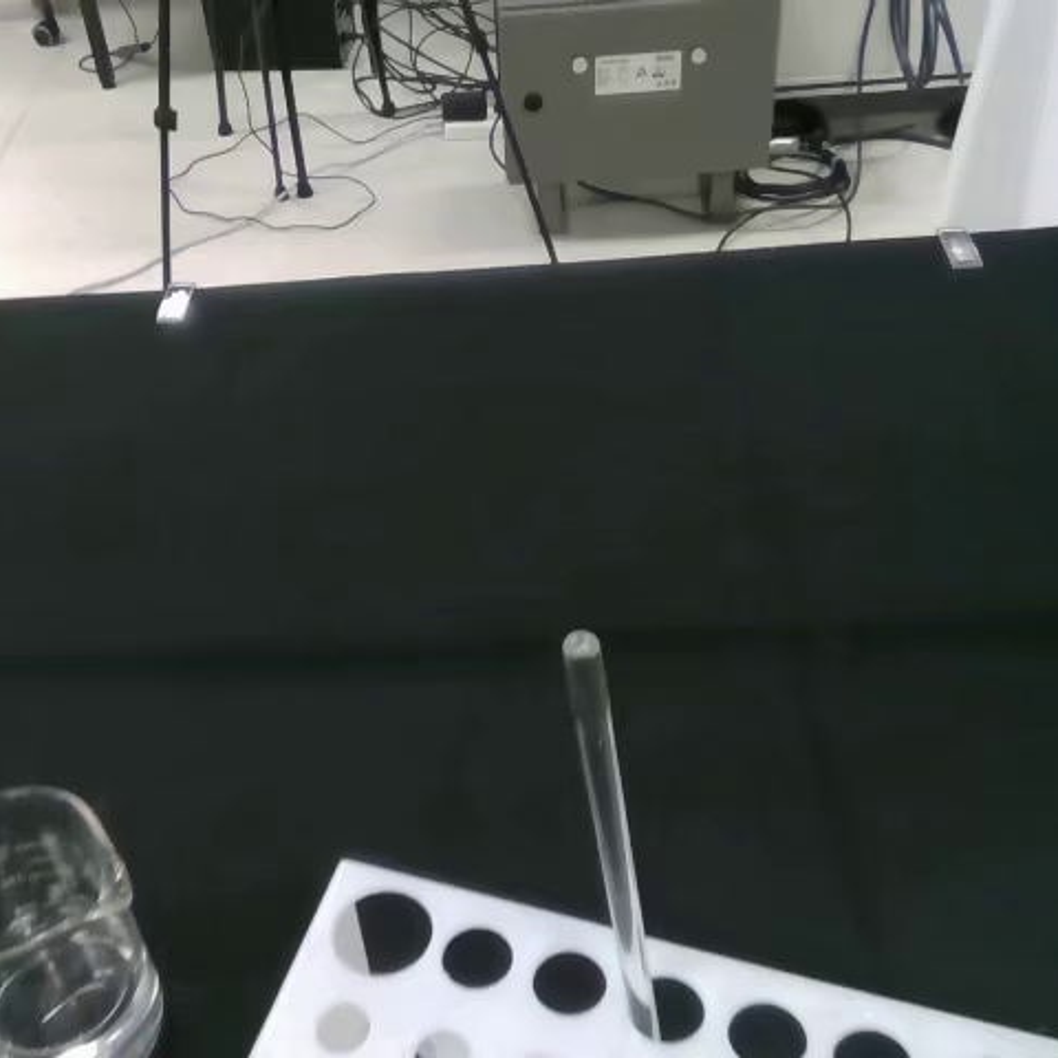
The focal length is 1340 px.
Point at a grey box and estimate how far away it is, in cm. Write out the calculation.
Pixel: (642, 91)
Edges: (503, 93), (772, 93)
Apparent size = 772 - 503 = 269 px
Real size ≈ 43.2 cm
Distance from the camera = focal length * real size / apparent size = 1340 * 43.2 / 269 = 215.2 cm
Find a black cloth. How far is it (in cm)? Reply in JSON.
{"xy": [419, 486], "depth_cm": 71.9}
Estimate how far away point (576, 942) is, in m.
0.407
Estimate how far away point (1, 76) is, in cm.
314.0
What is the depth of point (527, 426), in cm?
74.8
